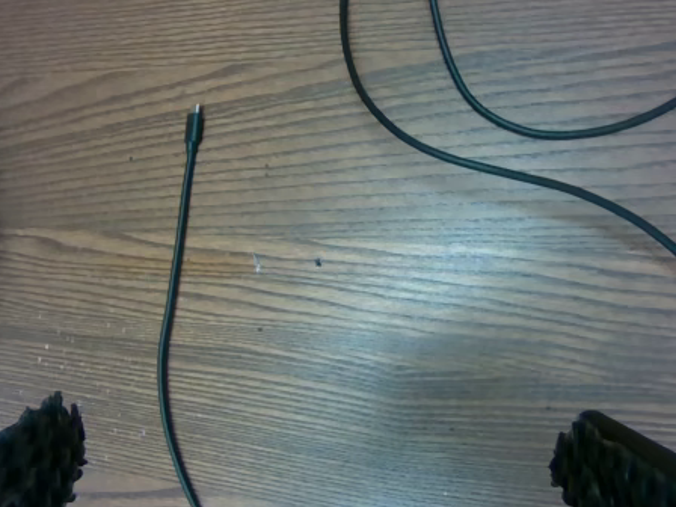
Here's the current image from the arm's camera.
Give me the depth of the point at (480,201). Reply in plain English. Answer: From the lens, the point at (480,201) is about 28.8 centimetres away.
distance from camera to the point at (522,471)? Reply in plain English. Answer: The point at (522,471) sits 26.8 centimetres from the camera.
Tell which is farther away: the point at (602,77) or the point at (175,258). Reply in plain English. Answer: Comparing the point at (602,77) with the point at (175,258), the object at greater depth is the point at (175,258).
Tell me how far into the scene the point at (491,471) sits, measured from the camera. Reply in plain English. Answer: The point at (491,471) is at a depth of 27.2 centimetres.
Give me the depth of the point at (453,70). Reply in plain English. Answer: The z-distance from the camera to the point at (453,70) is 29.8 centimetres.
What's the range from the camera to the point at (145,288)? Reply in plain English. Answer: The point at (145,288) appears at a camera distance of 33.4 centimetres.
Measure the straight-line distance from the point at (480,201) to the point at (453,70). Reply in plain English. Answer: A straight line from the point at (480,201) to the point at (453,70) would be 8.2 centimetres long.
